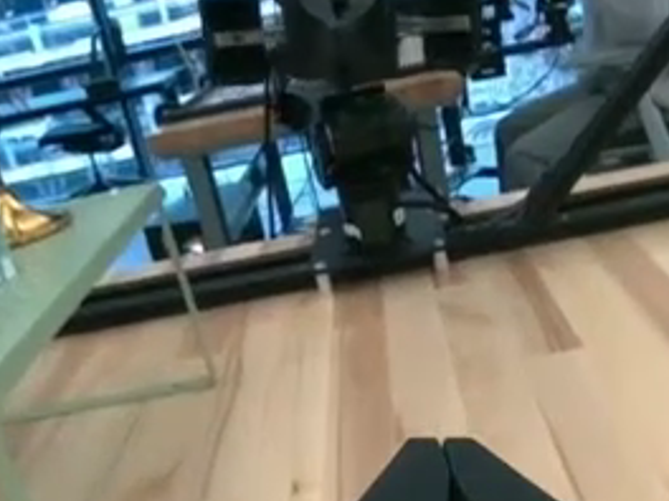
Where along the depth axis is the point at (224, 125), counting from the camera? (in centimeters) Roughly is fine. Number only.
195

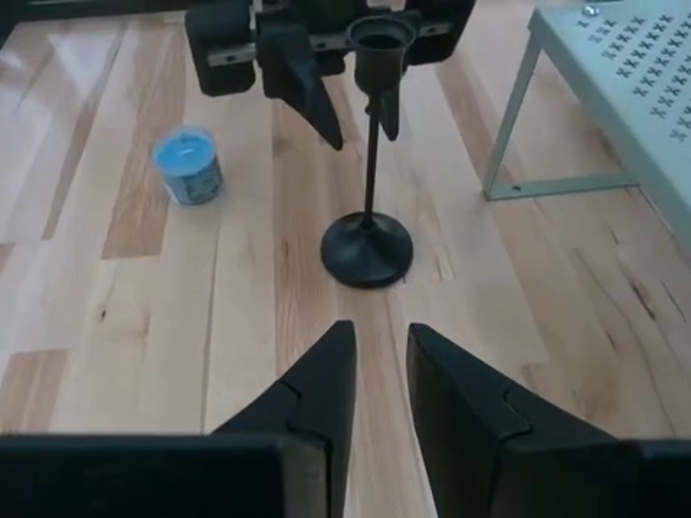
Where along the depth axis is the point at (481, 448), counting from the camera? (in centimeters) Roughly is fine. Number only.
6

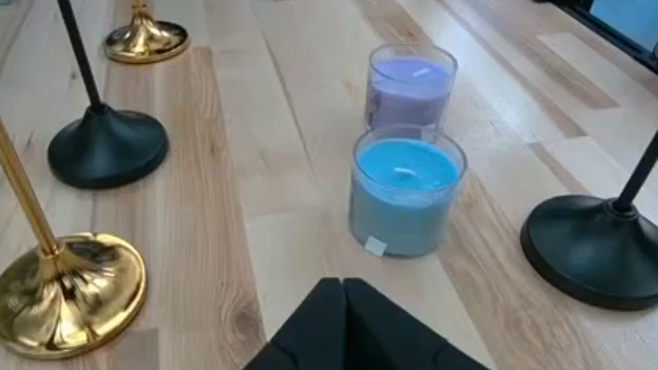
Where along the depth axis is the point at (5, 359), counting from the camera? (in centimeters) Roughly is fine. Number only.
20

